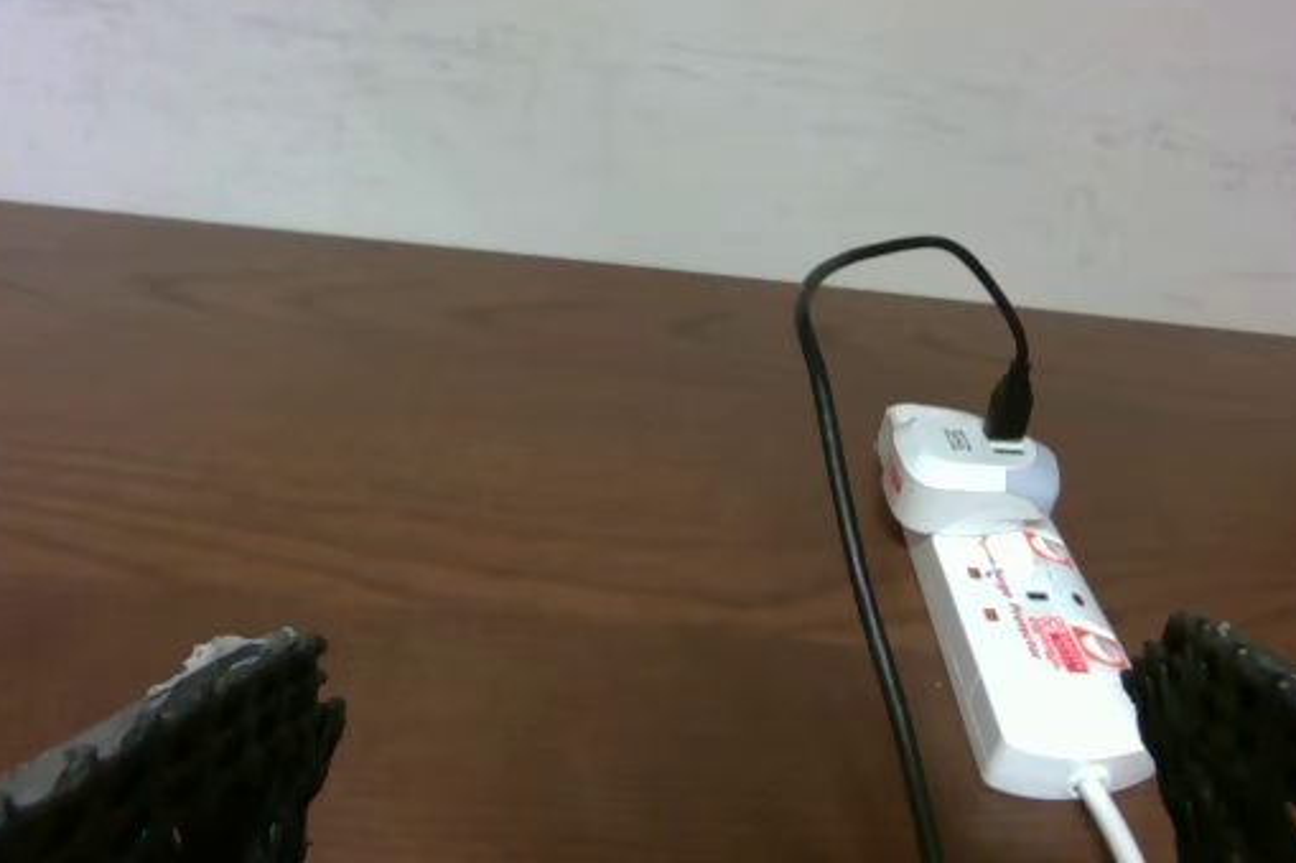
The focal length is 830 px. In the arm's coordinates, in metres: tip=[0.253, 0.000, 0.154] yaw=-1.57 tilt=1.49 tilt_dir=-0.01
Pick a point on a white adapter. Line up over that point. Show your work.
White adapter: pixel (971, 484)
Where the gripper would land: below the picture
Gap right in the picture ~ 0.118 m
Gap up in the picture ~ 0.218 m
Picture right, in the arm's axes = (cos(yaw), sin(yaw)) = (cos(-1.57), sin(-1.57)) = (0.001, -1.000)
Picture up, in the arm's axes = (-sin(yaw), cos(yaw)) = (1.000, 0.001)
Move = gap right * picture right + gap up * picture up = 0.118 * (0.001, -1.000) + 0.218 * (1.000, 0.001) = (0.218, -0.118) m
Target = tip + move = (0.253, 0.000) + (0.218, -0.118) = (0.471, -0.118) m
Distance to move = sqrt(0.218**2 + (-0.118)**2) = 0.248 m
Lined up before the move (within 0.02 m)? 0.248 >= 0.02, so no
